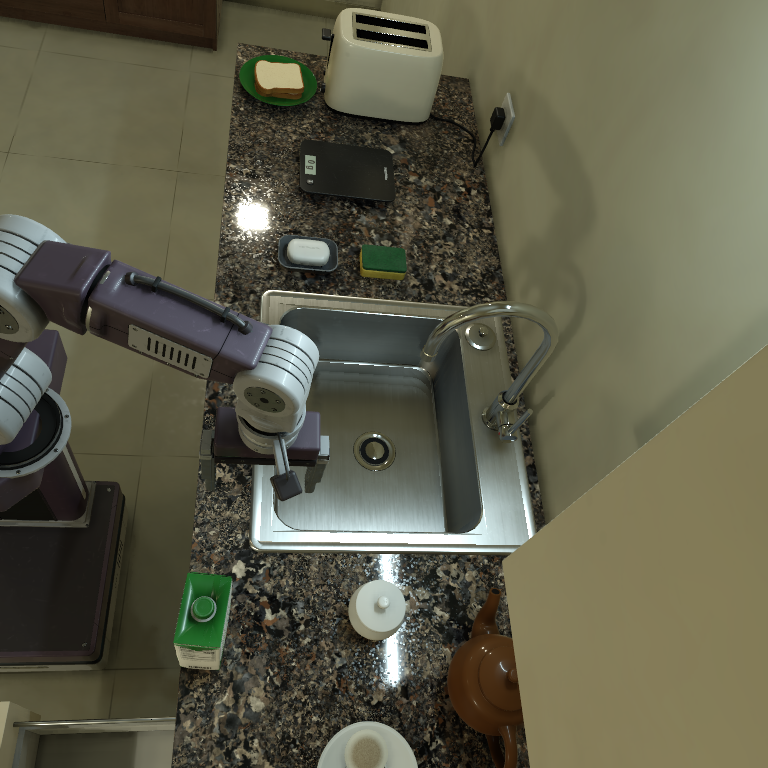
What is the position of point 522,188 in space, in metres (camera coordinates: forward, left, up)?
(1.473, -0.295, 0.416)

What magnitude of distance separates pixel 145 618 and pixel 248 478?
0.942 m

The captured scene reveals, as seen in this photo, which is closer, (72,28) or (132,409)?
(132,409)

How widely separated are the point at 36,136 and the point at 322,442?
2.484m

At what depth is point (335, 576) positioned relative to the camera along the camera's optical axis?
1.135 meters

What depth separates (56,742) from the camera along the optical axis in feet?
5.081

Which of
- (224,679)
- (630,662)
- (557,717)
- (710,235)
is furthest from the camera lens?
(224,679)

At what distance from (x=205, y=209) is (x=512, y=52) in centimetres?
145.4

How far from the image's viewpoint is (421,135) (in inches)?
68.26

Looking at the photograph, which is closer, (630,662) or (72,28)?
(630,662)

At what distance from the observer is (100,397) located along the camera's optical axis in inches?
85.86

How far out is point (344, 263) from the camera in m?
1.473

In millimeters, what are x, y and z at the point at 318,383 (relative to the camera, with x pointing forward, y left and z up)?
(1510, 143, 1)

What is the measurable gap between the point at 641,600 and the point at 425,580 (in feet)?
2.360

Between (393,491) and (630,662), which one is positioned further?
(393,491)

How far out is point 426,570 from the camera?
117.2 cm

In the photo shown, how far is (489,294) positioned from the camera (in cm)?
151.4

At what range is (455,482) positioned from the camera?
1.383 meters

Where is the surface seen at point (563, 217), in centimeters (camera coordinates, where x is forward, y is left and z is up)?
(127.0, -32.9, 30.5)

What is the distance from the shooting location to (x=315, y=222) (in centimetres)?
151.5

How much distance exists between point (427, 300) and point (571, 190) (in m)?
0.373

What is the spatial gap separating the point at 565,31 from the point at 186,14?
223.6 centimetres

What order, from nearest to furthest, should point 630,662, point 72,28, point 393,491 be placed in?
point 630,662 → point 393,491 → point 72,28
